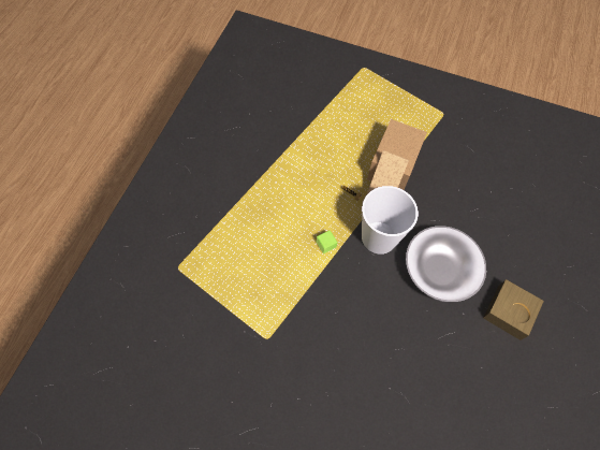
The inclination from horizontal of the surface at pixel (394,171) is 59°.
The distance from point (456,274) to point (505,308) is 9.5 cm.
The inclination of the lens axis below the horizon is 65°.
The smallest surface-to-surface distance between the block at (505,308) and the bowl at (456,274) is 3.0 cm.
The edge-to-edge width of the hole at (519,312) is 3.3 cm.
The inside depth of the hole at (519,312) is 0.6 cm.
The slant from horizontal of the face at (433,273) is 0°.
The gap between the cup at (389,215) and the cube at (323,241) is 4.5 cm.
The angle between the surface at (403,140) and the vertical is 90°.
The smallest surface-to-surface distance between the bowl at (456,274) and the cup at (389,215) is 1.5 cm.
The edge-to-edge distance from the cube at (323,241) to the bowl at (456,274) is 11.7 cm.
